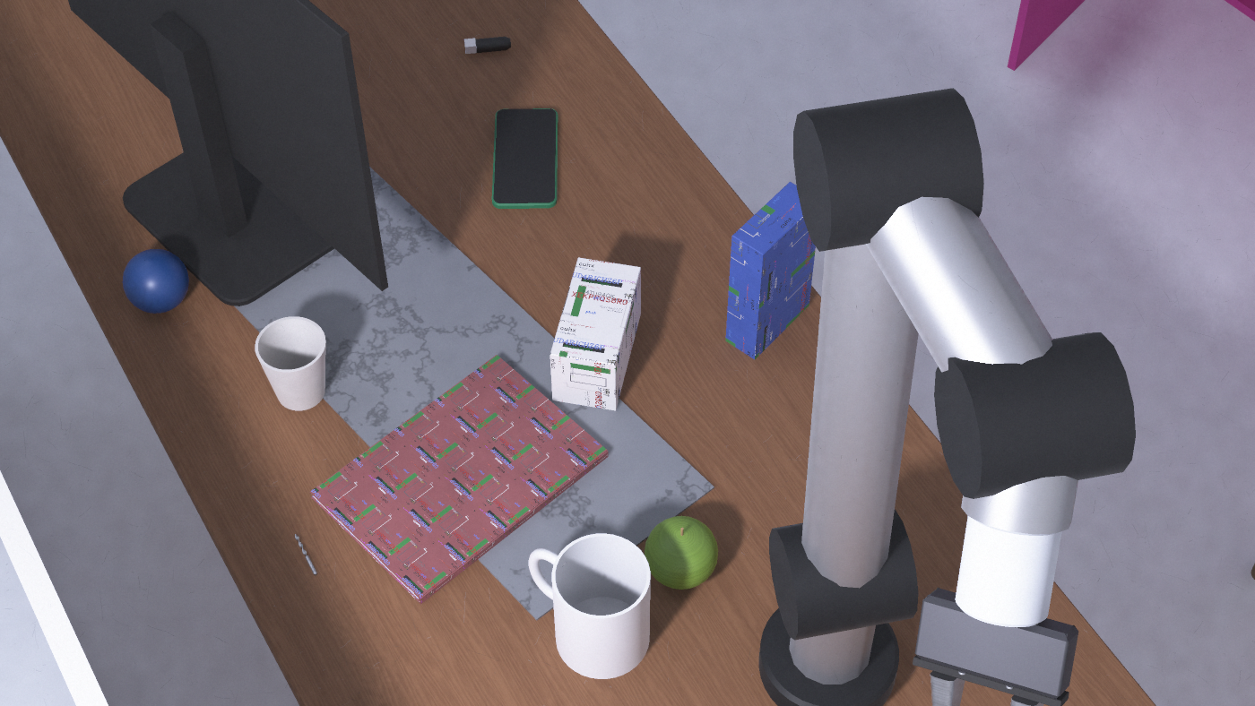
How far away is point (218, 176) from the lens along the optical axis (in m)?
2.02

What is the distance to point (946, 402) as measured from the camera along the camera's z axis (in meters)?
1.31

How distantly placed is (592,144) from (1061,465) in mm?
1026

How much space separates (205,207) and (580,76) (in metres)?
0.46

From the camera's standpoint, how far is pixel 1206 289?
9.584 feet

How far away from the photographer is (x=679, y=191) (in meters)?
2.15

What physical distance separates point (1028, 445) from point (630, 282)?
2.528ft

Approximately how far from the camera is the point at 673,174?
216.3 centimetres

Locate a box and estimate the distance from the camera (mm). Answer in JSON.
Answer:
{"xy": [769, 273], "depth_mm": 1913}

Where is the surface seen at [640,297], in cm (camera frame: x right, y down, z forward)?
(1.3, -5.7, 201.4)

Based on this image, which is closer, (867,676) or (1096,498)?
(867,676)

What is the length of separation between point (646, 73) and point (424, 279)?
1.22 metres

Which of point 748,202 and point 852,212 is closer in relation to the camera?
point 852,212

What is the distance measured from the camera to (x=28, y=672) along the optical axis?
253.9 cm

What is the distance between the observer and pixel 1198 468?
272.7cm

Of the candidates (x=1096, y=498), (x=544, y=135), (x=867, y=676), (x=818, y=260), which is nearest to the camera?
(x=867, y=676)

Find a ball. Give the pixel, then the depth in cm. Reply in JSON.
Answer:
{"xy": [155, 280], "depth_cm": 199.7}

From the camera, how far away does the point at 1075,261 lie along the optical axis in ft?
9.70

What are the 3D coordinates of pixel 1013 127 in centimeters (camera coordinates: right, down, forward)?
(61.3, -35.8, 312.4)
